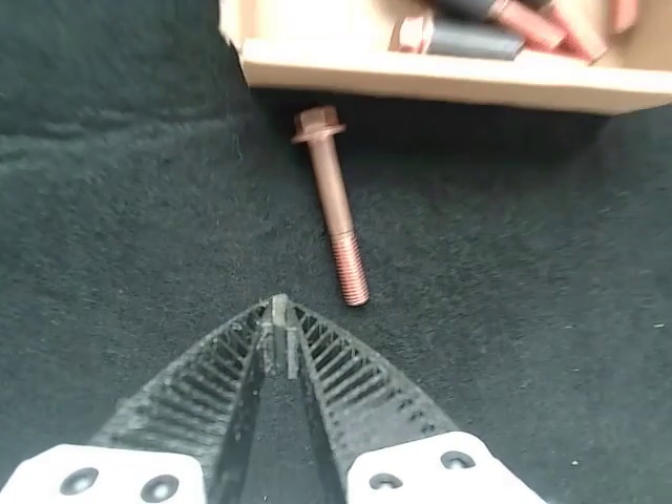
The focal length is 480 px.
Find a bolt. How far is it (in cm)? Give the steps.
Pixel: (331, 205)
Edge pixels: (315, 108), (342, 297)
Span in pixels = sqrt((342 - 315)^2 + (297 - 108)^2) = 191 px
Actual span: about 7.0 cm
Depth = focal length * actual span / span in pixels = 480 * 7.0 / 191 = 17.6 cm
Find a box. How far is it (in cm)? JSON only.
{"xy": [441, 80], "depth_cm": 14.3}
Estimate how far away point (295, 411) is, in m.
0.184
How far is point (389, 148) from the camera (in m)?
0.175
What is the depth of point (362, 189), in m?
0.175
